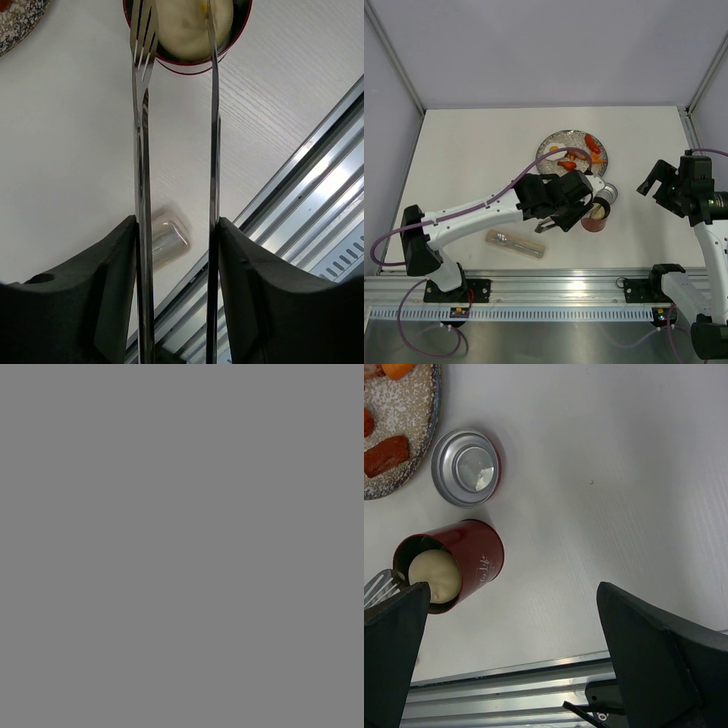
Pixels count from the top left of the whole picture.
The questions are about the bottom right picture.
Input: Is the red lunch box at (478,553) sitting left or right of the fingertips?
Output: Left.
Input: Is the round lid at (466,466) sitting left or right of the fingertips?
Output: Left.
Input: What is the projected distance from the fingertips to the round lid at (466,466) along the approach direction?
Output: 0.227 m.
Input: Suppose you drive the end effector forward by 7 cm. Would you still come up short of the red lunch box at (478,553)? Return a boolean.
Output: True
